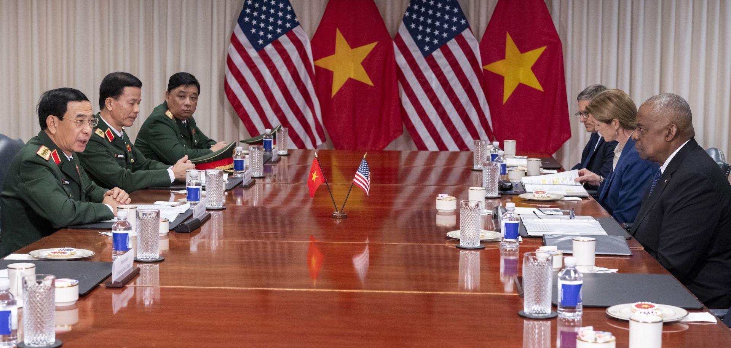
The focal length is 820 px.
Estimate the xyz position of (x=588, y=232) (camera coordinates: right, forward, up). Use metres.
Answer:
(0.84, 3.10, -0.22)

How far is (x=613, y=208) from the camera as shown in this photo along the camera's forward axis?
4.36 m

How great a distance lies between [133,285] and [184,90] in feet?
12.8

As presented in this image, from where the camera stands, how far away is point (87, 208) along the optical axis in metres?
3.20

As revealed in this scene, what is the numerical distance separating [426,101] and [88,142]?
12.5 ft

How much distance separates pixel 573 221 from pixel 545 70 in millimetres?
4495

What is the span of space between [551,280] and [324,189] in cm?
236

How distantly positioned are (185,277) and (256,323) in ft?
1.67

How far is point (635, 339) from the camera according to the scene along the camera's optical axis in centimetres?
171

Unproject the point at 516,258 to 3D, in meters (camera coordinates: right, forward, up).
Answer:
(0.49, 2.68, -0.28)

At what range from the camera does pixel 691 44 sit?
7445mm

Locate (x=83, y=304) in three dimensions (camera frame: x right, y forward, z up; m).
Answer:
(-0.71, 2.07, -0.33)

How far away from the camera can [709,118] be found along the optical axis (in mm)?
7441

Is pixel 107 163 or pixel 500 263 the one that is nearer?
pixel 500 263

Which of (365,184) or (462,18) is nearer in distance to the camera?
(365,184)

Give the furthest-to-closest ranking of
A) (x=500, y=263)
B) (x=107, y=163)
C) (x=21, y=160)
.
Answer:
(x=107, y=163)
(x=21, y=160)
(x=500, y=263)

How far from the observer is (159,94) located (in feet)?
25.7

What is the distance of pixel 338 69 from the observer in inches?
305

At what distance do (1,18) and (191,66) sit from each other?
184 centimetres

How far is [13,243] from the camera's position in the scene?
133 inches

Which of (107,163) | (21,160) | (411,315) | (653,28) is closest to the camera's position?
(411,315)

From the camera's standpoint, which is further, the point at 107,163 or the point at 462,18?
the point at 462,18

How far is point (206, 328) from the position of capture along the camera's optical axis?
6.24 feet
